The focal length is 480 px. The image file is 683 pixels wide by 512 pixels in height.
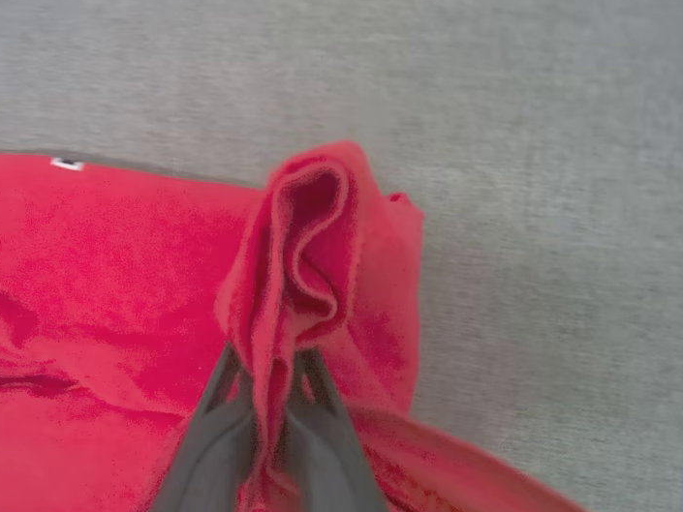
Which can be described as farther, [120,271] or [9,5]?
[9,5]

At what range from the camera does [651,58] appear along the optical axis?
0.17 meters

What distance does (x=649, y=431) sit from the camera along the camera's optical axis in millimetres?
162

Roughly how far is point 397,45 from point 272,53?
45 mm

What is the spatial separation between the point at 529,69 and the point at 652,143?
0.05m

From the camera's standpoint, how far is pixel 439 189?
169 mm

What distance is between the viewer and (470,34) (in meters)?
0.18

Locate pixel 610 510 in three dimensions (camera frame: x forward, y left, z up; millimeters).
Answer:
(161, -83, -79)

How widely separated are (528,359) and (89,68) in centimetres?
19.5

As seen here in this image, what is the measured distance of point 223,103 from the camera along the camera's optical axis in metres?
0.17

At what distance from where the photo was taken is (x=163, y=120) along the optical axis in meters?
0.18

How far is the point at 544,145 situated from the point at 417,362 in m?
0.08

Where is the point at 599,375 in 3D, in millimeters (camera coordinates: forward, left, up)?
(163, -80, -37)

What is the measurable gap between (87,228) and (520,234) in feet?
0.48

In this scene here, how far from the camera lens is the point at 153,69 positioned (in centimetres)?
17.9

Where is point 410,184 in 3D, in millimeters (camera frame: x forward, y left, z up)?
(170, -23, 24)

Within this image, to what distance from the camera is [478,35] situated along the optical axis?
0.576 feet

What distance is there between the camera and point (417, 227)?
0.16 m

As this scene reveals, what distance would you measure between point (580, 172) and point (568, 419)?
0.08 meters
